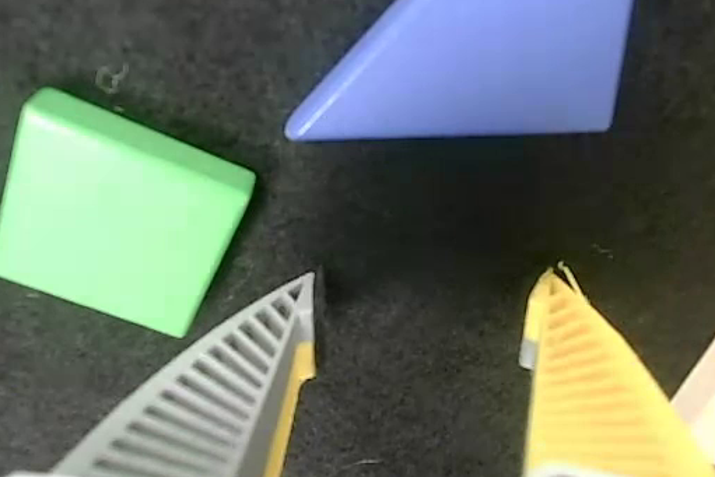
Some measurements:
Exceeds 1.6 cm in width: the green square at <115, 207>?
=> Yes
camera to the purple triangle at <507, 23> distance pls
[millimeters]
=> Seen from the camera, the purple triangle at <507, 23> lies at a depth of 85 mm.
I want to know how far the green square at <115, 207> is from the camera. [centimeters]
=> The distance between the lens and the green square at <115, 207> is 10.2 cm.
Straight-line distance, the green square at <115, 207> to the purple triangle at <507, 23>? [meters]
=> The straight-line distance between the green square at <115, 207> and the purple triangle at <507, 23> is 0.066 m.
